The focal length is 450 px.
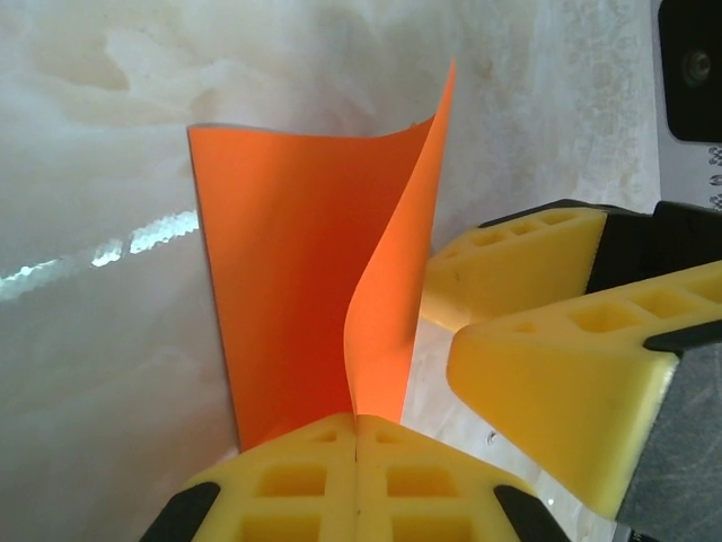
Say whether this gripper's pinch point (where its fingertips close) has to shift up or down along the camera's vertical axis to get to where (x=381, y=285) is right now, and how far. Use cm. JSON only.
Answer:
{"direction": "up", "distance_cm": 3.2}

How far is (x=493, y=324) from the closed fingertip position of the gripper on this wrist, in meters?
0.037

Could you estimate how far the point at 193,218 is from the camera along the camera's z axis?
88mm

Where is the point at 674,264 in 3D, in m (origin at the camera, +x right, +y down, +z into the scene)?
(0.087, -0.003, 0.119)

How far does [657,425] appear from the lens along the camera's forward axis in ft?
0.216

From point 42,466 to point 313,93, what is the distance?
0.312ft

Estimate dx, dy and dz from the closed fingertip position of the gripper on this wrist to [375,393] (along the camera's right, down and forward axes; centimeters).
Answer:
(0.4, -0.6, 1.2)

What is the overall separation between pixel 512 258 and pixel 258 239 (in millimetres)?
67

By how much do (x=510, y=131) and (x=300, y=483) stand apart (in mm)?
177

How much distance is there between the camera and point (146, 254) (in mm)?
82

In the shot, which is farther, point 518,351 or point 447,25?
point 447,25

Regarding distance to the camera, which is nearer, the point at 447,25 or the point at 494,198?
the point at 447,25

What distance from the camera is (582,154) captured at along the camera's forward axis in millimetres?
276

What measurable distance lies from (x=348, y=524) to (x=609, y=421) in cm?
4.6

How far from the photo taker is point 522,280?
12.2 cm

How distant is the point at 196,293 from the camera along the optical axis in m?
0.089

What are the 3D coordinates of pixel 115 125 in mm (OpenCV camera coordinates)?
(-42, -26, 77)

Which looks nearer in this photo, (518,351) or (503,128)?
(518,351)

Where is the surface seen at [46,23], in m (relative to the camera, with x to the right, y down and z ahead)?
(-0.048, -0.040, 0.069)

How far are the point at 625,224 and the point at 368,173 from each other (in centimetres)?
7.2

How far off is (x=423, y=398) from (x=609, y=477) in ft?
0.266

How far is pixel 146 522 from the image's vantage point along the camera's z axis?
83mm

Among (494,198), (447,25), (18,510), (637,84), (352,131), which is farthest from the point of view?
(637,84)

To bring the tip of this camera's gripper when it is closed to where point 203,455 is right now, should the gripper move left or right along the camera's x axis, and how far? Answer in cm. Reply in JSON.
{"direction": "left", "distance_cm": 3.2}

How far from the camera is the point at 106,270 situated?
0.252ft

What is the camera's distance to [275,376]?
0.101 m

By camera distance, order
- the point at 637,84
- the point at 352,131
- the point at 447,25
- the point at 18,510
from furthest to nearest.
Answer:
1. the point at 637,84
2. the point at 447,25
3. the point at 352,131
4. the point at 18,510
